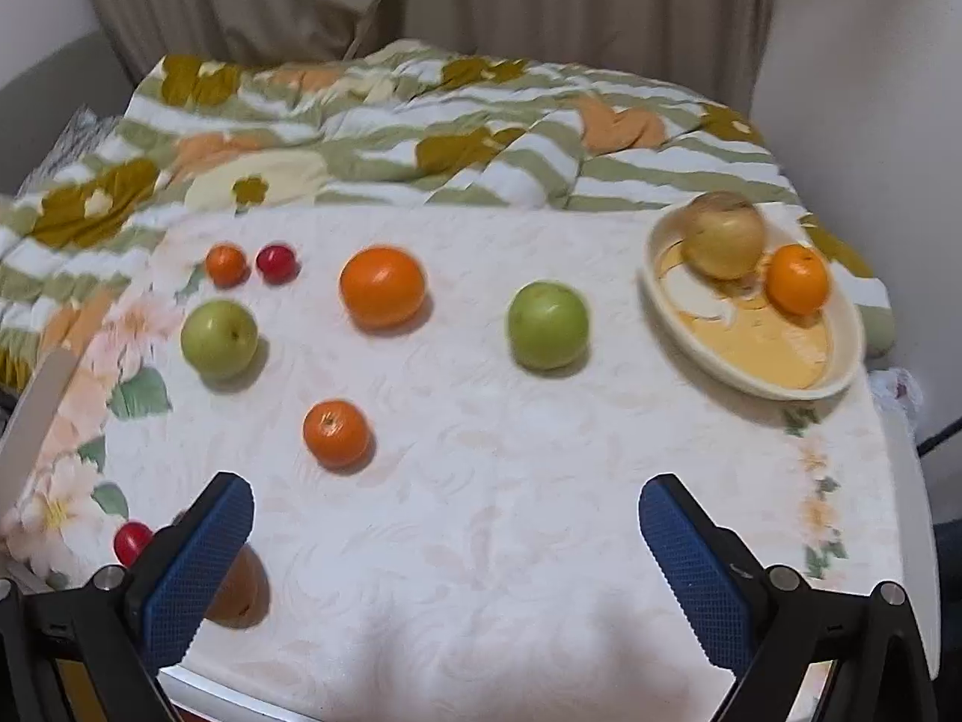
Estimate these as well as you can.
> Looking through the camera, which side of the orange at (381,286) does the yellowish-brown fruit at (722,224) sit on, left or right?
right
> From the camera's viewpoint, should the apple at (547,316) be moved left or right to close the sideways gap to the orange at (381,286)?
left
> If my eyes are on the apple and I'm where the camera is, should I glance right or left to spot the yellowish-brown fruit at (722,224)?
right
